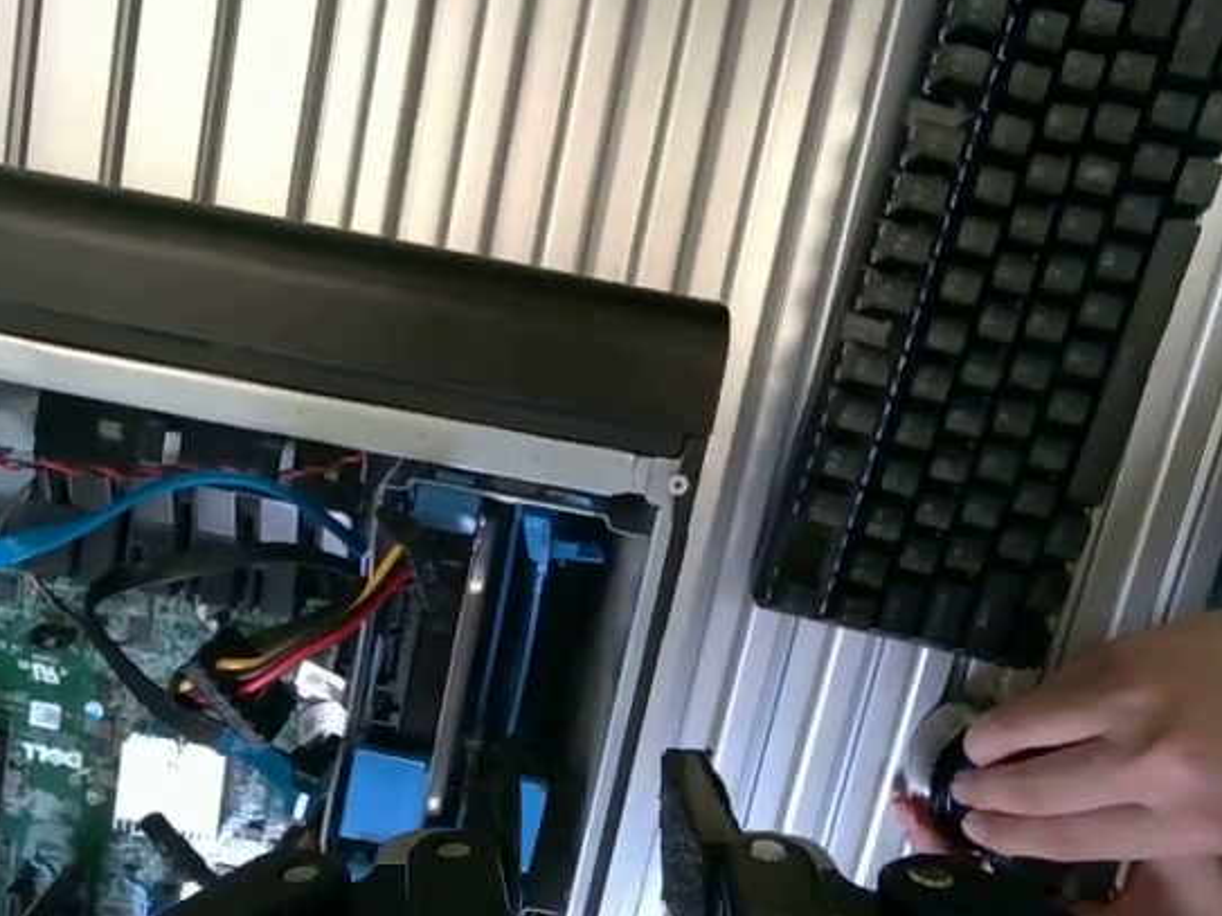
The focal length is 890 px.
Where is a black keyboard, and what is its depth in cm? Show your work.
Position in the image: (1074, 115)
Edge pixels: (877, 233), (1162, 331)
Size in the image = √((1162 − 877)² + (331 − 233)²) = 301 px
Real size ≈ 11.8 cm
Depth = focal length × real size / size in the image = 890 × 11.8 / 301 = 34.9 cm
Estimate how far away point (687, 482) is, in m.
0.209
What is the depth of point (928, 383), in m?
0.338
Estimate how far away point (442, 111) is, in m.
0.361
